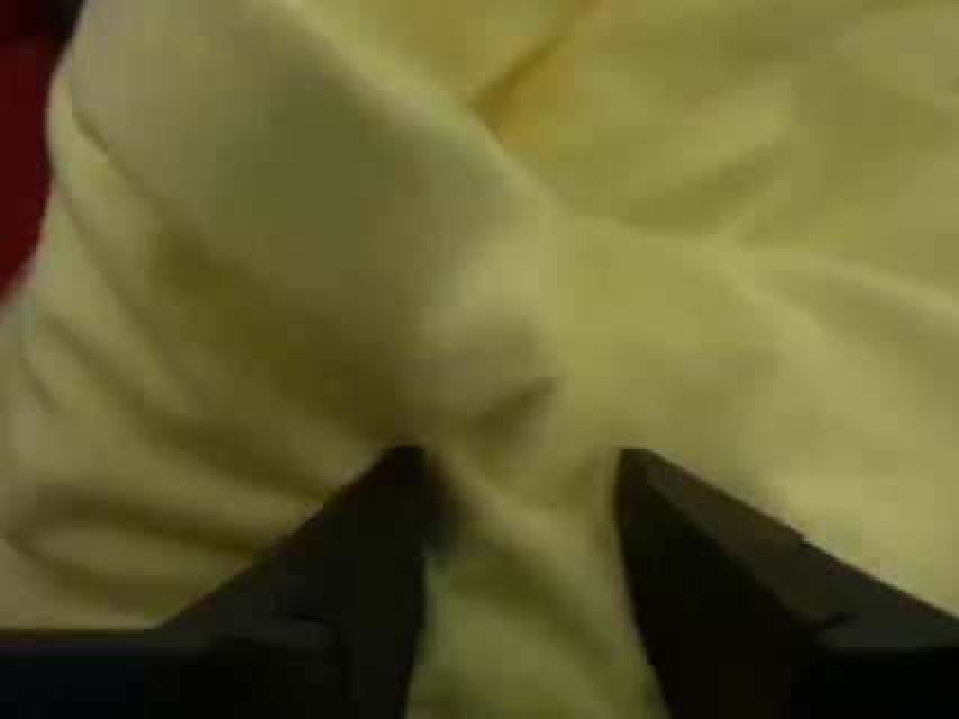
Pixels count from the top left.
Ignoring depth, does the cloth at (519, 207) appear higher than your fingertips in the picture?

yes

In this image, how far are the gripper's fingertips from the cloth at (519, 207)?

about 41 millimetres

